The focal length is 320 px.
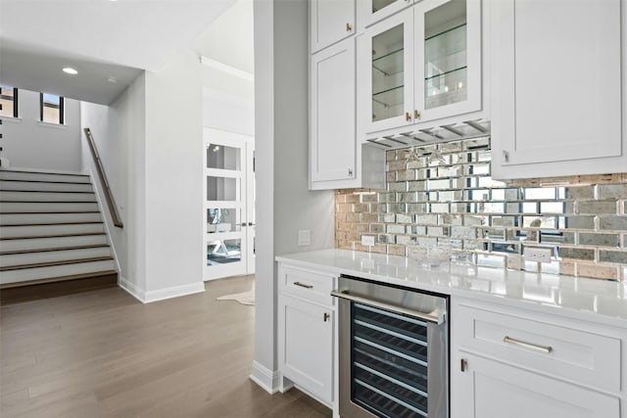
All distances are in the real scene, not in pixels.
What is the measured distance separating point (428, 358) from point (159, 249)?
378 cm

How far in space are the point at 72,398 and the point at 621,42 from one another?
3414 millimetres

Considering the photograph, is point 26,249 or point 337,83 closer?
point 337,83

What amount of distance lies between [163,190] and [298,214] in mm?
2732

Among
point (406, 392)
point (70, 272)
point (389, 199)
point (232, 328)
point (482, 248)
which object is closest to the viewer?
point (406, 392)

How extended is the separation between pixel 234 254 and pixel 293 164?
3.78 meters

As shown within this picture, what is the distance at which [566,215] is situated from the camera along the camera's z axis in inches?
62.6

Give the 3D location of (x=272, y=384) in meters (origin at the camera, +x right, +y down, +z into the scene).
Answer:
(-0.27, 1.17, 2.17)

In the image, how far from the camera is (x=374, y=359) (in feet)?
5.51

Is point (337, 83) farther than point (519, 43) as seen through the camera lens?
Yes

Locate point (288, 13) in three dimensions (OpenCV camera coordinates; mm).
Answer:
(-174, -1363, 2260)

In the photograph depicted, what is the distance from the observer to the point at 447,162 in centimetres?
201

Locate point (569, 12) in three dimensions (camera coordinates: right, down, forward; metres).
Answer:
(1.03, -0.79, 1.31)

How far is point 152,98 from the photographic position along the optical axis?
164 inches

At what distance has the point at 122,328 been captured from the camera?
331cm

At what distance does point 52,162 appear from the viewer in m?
7.77

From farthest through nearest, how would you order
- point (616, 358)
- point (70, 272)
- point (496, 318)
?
point (70, 272), point (496, 318), point (616, 358)

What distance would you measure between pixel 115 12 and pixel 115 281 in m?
3.92

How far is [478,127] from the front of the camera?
5.65 ft

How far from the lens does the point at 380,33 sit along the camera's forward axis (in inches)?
76.5

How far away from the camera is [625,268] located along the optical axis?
1.43 metres

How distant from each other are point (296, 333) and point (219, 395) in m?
0.68

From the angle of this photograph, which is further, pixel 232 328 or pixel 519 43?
pixel 232 328
